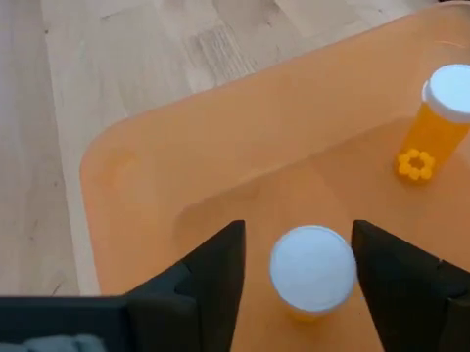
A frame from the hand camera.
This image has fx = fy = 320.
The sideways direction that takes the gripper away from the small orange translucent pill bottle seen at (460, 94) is left.
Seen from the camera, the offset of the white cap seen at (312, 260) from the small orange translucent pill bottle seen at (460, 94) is 0.060 meters left, 0.056 meters down and 0.026 meters back.
